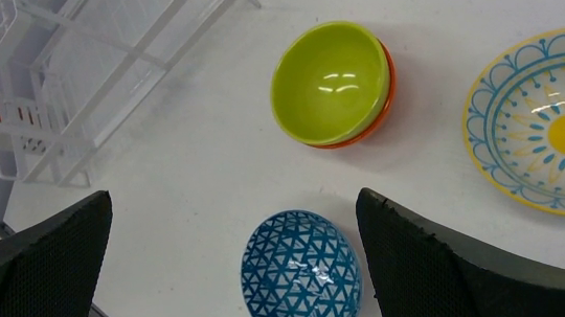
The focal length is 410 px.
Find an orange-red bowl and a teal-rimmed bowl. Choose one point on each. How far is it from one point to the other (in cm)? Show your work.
Orange-red bowl: pixel (389, 103), depth ≈ 33.4 cm
Teal-rimmed bowl: pixel (523, 119), depth ≈ 29.7 cm
Offset across the image ≈ 8.6 cm
Depth offset = 33.4 - 29.7 = 3.7 cm
Distance = √(offset across the image² + depth offset²) = √(8.6² + 3.7²) = 9.4 cm
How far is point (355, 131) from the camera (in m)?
0.327
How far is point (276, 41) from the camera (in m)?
0.481
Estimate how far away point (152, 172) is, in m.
0.569
